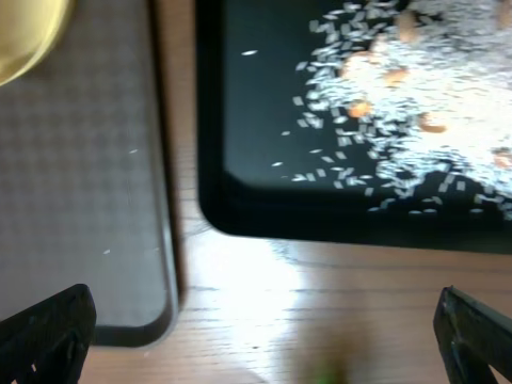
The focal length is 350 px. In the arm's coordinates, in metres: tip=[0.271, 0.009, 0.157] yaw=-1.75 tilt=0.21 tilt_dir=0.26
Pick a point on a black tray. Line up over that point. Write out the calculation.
Black tray: pixel (255, 204)
Going straight down, the gripper lands at: (282, 185)
Gap right in the image ≈ -0.020 m
Gap up in the image ≈ -0.016 m
Image right, in the arm's axes = (cos(yaw), sin(yaw)) = (cos(-1.75), sin(-1.75)) = (-0.178, -0.984)
Image up, in the arm's axes = (-sin(yaw), cos(yaw)) = (0.984, -0.178)
Move = gap right × image right + gap up × image up = -0.020 × (-0.178, -0.984) + (-0.016) × (0.984, -0.178) = (-0.012, 0.023) m
New position = tip + move = (0.271, 0.009) + (-0.012, 0.023) = (0.259, 0.032) m
Length of the move = √((-0.012)² + 0.023²) = 0.026 m
Lined up before moving (within 0.02 m)? 0.026 ≥ 0.02, so no
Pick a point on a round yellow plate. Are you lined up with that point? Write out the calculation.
Round yellow plate: pixel (20, 25)
Going straight down, the gripper lands at: (282, 185)
Gap right in the image ≈ -0.186 m
Gap up in the image ≈ 0.112 m
Image right, in the arm's axes = (cos(yaw), sin(yaw)) = (cos(-1.75), sin(-1.75)) = (-0.178, -0.984)
Image up, in the arm's axes = (-sin(yaw), cos(yaw)) = (0.984, -0.178)
Move = gap right × image right + gap up × image up = -0.186 × (-0.178, -0.984) + 0.112 × (0.984, -0.178) = (0.143, 0.163) m
New position = tip + move = (0.271, 0.009) + (0.143, 0.163) = (0.414, 0.172) m
Length of the move = √(0.143² + 0.163²) = 0.217 m
Lined up (within 0.02 m)? 0.217 ≥ 0.02, so no
